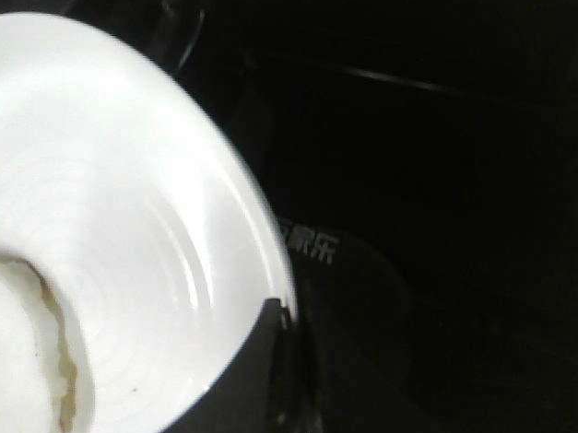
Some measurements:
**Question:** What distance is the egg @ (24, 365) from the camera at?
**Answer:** 5.8 in

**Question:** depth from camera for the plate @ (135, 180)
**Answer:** 5.3 in

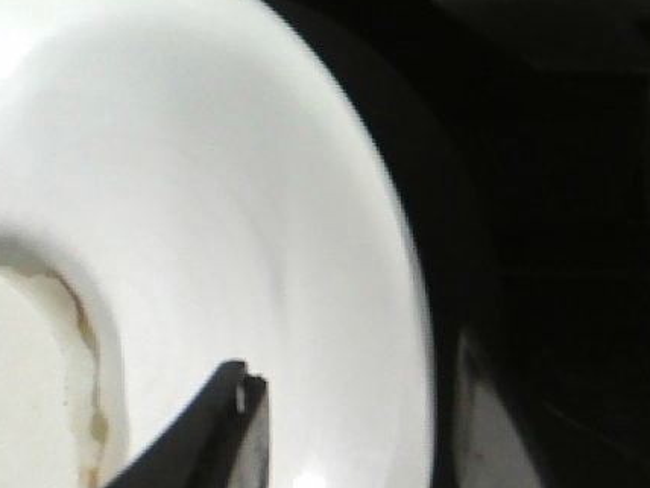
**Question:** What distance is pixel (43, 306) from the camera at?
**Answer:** 7.7 in

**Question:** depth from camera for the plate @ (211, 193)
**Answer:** 7.0 in

